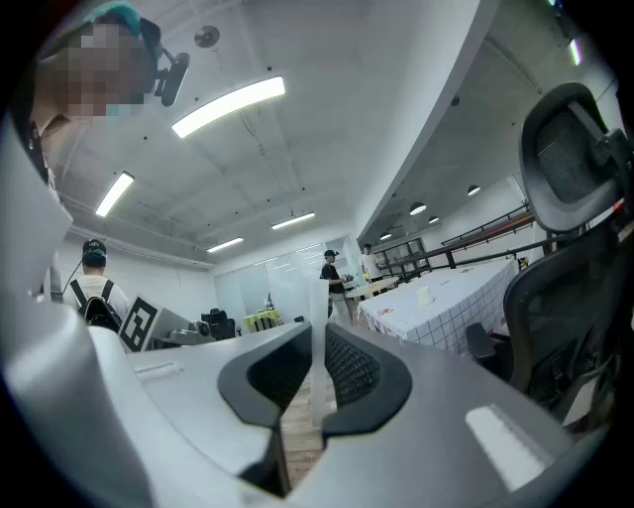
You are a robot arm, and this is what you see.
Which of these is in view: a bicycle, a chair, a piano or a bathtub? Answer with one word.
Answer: Chair
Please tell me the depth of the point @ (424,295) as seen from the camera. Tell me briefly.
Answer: I'd say 2.4 ft.
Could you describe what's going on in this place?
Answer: This is a wide, fisheye view of a bright indoor workspace with white walls and long ceiling lights. A few people are standing around the room, and a table with a pale checked cloth sits near a black mesh office chair on the right. Two dark-edged gripper jaws reach into the view from below.
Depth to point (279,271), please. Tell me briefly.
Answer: 15.7 ft, roughly.
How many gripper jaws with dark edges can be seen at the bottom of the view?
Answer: There are two gripper jaws.
